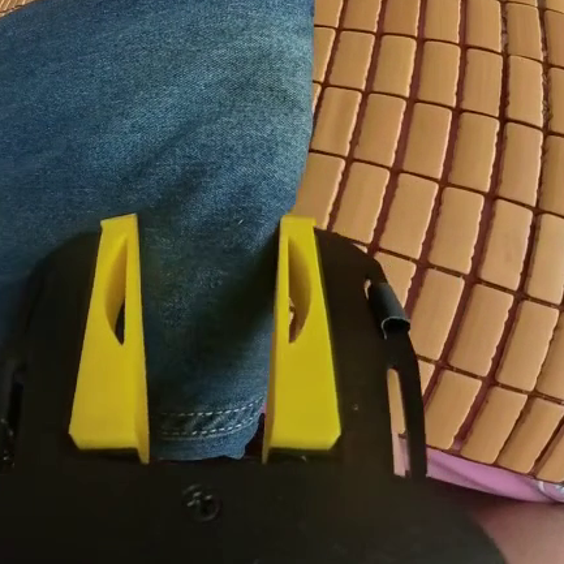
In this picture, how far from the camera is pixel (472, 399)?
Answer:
15.5 centimeters
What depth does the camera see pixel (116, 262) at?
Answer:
8.9 centimeters
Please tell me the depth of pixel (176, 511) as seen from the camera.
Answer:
4.8 centimeters
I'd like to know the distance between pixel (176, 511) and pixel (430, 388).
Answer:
14.0 centimeters
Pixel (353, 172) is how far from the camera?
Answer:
17.3 centimeters
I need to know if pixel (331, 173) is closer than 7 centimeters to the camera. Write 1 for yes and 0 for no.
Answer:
0
